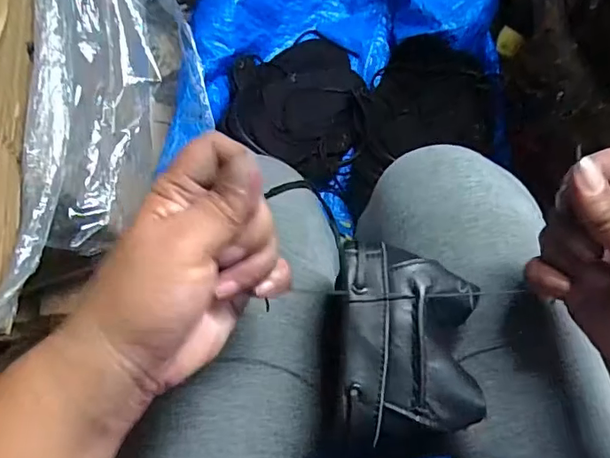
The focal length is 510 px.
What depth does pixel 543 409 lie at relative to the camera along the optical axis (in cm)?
29.4

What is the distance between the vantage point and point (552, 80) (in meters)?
0.543

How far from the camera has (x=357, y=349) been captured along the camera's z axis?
272 millimetres

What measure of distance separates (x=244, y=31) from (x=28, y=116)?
48.7 cm

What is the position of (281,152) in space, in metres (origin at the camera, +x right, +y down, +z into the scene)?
(-0.036, -0.120, 0.804)

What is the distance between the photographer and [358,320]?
0.276m

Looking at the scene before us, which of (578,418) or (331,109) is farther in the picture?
(331,109)

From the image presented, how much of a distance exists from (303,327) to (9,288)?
0.636 ft

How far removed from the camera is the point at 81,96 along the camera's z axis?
0.399 meters

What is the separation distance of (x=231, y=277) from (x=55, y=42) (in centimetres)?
26.1

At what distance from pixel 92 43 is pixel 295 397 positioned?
315 millimetres

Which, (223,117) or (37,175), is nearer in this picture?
(37,175)

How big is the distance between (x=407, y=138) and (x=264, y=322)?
1.807 feet

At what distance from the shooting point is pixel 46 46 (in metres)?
0.384

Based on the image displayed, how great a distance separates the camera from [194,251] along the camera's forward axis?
0.221 m

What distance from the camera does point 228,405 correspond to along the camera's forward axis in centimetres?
29.7

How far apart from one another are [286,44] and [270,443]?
2.316 feet

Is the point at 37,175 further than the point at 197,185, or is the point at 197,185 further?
the point at 37,175

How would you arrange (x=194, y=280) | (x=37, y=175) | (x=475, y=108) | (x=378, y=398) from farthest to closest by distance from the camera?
(x=475, y=108) > (x=37, y=175) > (x=378, y=398) > (x=194, y=280)

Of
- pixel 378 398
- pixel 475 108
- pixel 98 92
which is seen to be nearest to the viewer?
pixel 378 398

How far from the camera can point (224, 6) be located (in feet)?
2.520

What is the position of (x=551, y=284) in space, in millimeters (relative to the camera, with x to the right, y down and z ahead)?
(129, 29, 265)

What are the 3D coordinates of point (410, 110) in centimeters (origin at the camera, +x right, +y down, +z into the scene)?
(16.5, -18.5, 80.0)
